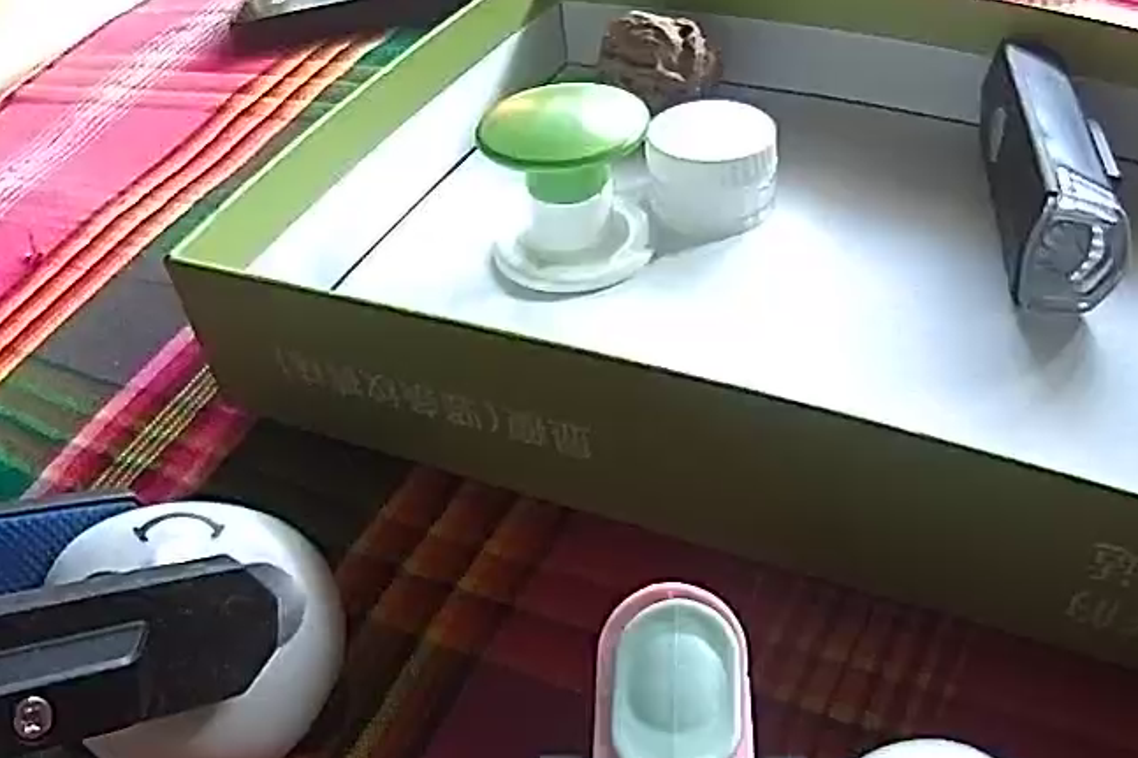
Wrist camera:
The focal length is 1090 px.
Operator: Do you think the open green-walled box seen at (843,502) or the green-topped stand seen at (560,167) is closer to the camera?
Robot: open green-walled box
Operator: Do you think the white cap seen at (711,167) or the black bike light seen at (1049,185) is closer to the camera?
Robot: black bike light
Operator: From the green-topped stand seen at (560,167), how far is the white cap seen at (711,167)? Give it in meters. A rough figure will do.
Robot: 0.03
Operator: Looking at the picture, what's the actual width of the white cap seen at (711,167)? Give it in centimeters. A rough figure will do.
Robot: 3
